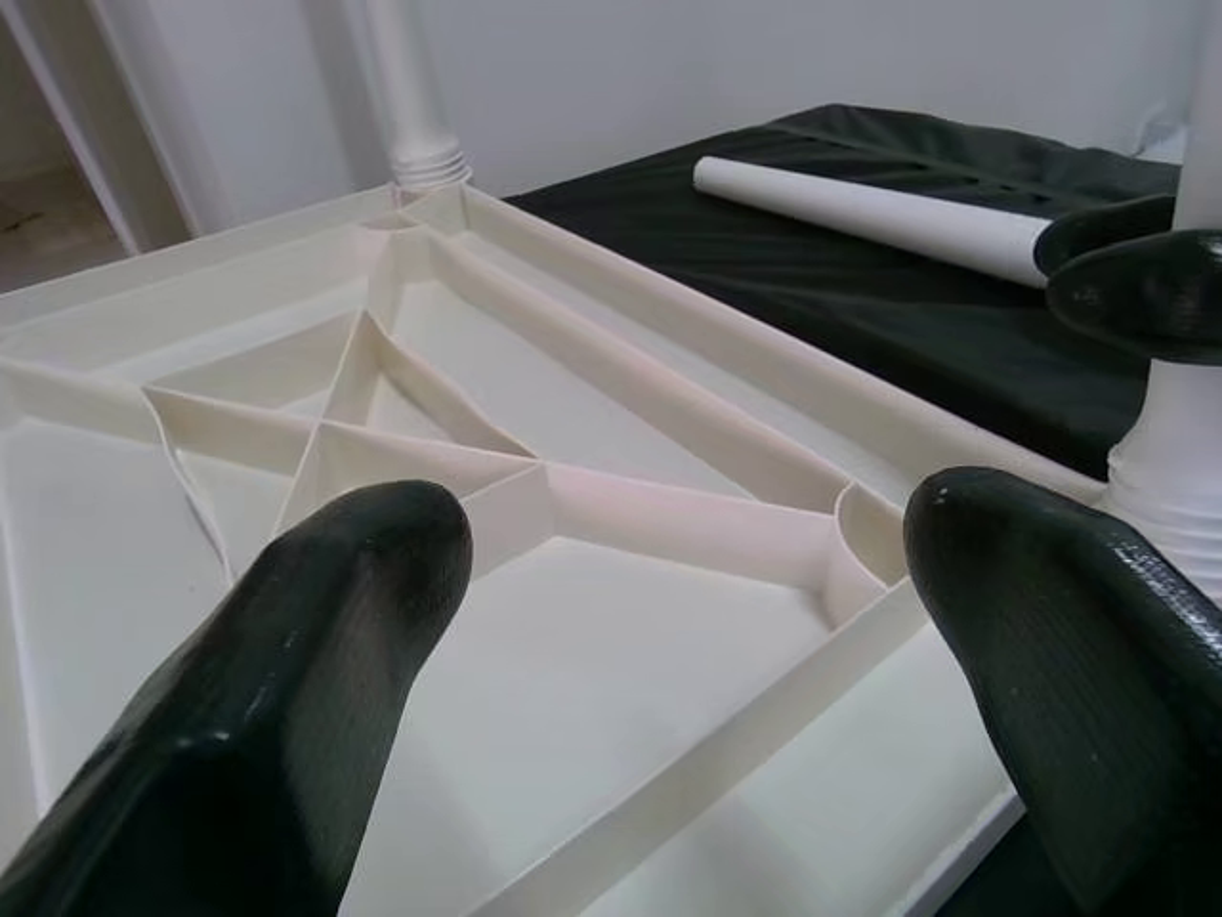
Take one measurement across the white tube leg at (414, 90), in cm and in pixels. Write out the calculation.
Physical size ~ 3.6 cm
Edges: (382, 101), (437, 83)
Size in the image = sqrt((437 - 382)**2 + (101 - 83)**2) = 58 px
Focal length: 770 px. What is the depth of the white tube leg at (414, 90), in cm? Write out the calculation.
Depth = focal length * physical size / size in the image = 770 * 3.6 / 58 = 47.8 cm
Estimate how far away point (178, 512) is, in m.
0.288
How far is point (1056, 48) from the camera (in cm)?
82.0
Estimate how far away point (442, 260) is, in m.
0.447
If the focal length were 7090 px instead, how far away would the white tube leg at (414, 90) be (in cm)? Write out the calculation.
Depth = focal length * physical size / size in the image = 7090 * 3.6 / 58 = 440.1 cm
